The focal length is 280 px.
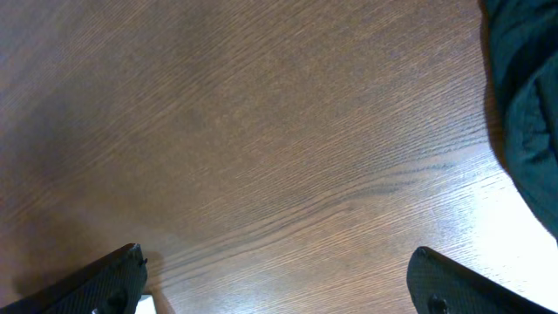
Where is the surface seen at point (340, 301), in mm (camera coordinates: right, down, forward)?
(69, 157, 304)

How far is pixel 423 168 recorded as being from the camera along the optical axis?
256 mm

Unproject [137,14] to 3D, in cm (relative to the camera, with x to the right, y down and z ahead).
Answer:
(-14.4, -14.6, 29.0)

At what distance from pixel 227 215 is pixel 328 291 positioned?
138 millimetres

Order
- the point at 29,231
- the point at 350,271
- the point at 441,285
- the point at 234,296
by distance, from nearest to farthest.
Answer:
the point at 441,285 < the point at 350,271 < the point at 234,296 < the point at 29,231

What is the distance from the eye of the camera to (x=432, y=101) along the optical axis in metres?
0.24

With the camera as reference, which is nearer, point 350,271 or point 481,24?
point 481,24

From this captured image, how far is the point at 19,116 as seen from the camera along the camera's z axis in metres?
0.36

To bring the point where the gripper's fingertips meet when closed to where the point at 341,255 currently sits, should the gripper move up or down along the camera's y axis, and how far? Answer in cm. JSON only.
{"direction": "down", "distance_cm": 6.8}

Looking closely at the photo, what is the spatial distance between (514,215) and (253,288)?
0.884 ft

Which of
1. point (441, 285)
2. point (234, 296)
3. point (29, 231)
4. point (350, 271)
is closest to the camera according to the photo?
point (441, 285)

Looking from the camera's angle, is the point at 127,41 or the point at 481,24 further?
the point at 127,41

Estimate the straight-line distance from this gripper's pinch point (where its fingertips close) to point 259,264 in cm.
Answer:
24.0

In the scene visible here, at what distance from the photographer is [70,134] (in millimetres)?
343

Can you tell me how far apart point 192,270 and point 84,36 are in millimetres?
295

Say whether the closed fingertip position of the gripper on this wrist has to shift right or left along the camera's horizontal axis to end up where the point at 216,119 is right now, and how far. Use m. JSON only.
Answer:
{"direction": "left", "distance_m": 0.062}

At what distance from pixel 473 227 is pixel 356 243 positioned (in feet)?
0.35

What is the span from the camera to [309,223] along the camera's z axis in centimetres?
29.3

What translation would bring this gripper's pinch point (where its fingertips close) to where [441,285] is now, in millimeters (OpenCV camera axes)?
(46, 1, -18)

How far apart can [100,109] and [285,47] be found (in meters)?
0.23

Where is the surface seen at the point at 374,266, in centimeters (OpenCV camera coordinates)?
(10.0, 11.2, 28.7)

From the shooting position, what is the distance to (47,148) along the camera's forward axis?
356 millimetres

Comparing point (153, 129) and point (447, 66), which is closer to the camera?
point (447, 66)

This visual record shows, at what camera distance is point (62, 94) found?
1.093 ft

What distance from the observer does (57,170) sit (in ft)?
1.18

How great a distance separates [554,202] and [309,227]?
21.0cm

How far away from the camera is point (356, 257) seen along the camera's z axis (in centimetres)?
28.9
